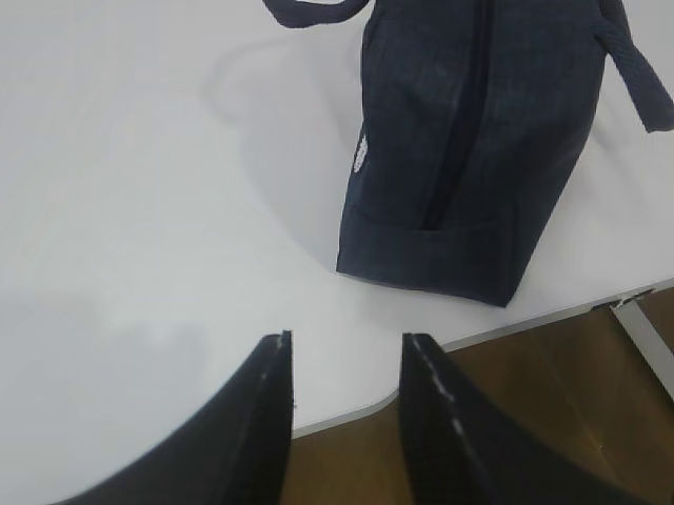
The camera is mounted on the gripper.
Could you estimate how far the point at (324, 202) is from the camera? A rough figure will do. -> The point at (324, 202) sits 43 cm from the camera.
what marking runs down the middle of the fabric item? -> a darker vertical stripe
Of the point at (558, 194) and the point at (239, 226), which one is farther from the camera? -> Between the point at (558, 194) and the point at (239, 226), the one that lies farther from the camera is the point at (239, 226).
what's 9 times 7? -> 9 times 7 is 63.
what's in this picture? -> a dark navy fabric item lies on a white tabletop near the table's edge, with two black gripper fingers at the bottom and a brown surface below.
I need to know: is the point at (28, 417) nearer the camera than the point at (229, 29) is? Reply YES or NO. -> YES
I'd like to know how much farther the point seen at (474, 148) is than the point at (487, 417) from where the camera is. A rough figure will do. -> In this image, the point seen at (474, 148) is behind the point at (487, 417) by roughly 17 cm.
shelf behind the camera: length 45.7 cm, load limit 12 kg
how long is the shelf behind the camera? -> the shelf is 45.7 cm long.
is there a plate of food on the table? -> no, there's no plate of food on the table.
